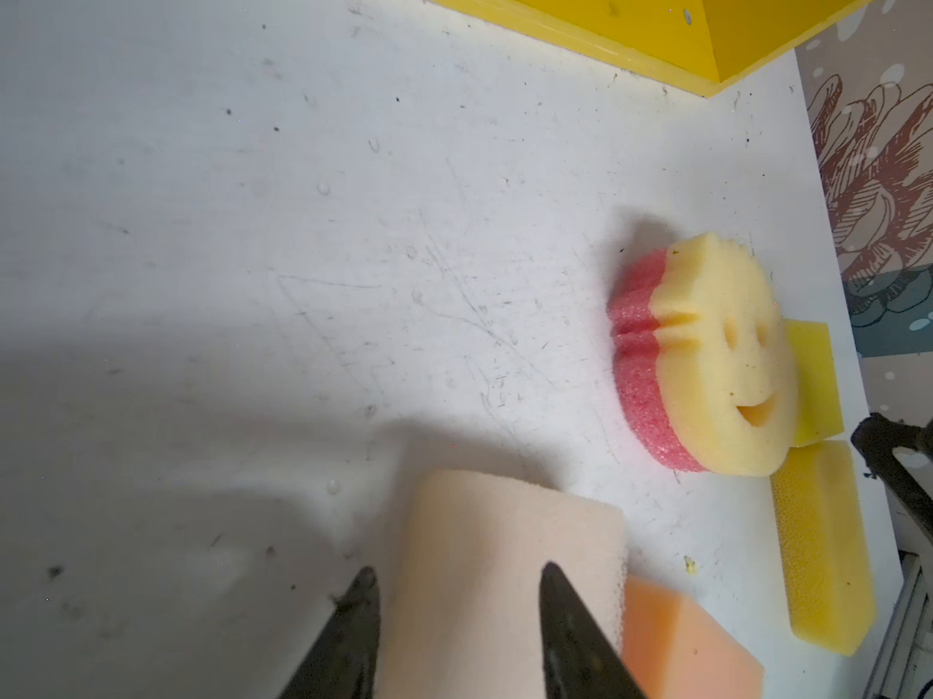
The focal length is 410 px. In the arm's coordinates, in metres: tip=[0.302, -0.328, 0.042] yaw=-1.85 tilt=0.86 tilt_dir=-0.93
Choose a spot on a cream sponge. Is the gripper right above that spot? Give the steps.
Cream sponge: at (483, 561)
Going straight down, the gripper lands at: (395, 554)
Error right in the image ~ 0.013 m
Error up in the image ~ 0.001 m
Image right, in the arm's axes = (cos(yaw), sin(yaw)) = (cos(-1.85), sin(-1.85)) = (-0.276, -0.961)
Image up, in the arm's axes = (-sin(yaw), cos(yaw)) = (0.961, -0.276)
Move = error right * image right + error up * image up = 0.013 * (-0.276, -0.961) + 0.001 * (0.961, -0.276) = (-0.003, -0.013) m
Goal = tip + move = (0.302, -0.328) + (-0.003, -0.013) = (0.299, -0.341) m
Distance to move = sqrt((-0.003)**2 + (-0.013)**2) = 0.013 m
Lined up (within 0.02 m)? 0.013 < 0.02, so yes
